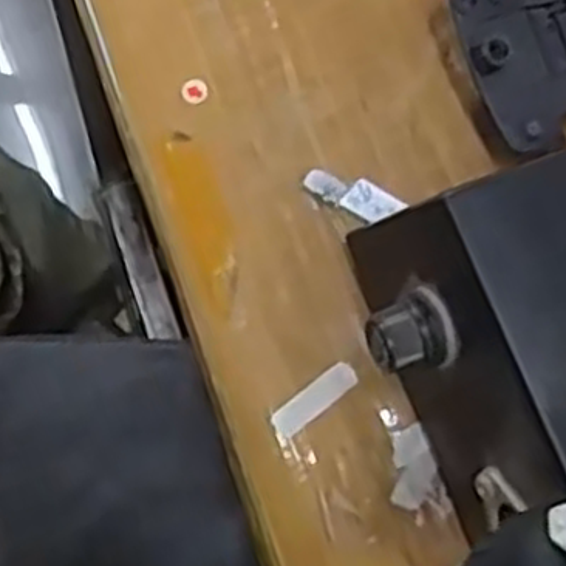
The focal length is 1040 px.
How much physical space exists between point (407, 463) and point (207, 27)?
0.366ft

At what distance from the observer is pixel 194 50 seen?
24.5cm

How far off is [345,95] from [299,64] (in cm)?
1.3

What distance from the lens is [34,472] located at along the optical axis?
0.402m

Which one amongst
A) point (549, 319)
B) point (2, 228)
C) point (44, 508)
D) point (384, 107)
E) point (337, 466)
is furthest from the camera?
point (2, 228)

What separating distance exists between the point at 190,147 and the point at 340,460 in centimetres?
7.7

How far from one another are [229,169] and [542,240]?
0.081 meters

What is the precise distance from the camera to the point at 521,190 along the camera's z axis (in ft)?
0.604

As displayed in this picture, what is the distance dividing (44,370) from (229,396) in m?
0.218

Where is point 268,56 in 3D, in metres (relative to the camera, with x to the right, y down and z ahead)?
(-0.003, -0.054, 0.245)

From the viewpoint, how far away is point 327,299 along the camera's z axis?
0.230m

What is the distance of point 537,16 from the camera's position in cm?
23.0

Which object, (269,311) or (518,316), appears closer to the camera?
(518,316)

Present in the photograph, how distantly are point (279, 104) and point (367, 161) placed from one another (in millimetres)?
25

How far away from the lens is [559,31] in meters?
0.232

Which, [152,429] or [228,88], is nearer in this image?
[228,88]

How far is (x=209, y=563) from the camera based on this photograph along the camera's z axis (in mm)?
407

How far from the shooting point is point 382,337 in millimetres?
197

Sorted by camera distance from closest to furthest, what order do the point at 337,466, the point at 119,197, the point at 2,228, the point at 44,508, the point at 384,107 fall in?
the point at 337,466, the point at 384,107, the point at 44,508, the point at 2,228, the point at 119,197

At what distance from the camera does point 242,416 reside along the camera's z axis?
8.85 inches

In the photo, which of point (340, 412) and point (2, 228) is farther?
point (2, 228)

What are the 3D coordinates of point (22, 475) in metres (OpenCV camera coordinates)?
(-0.100, 0.073, 0.401)

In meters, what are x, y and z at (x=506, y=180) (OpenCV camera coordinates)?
(0.040, -0.018, 0.184)
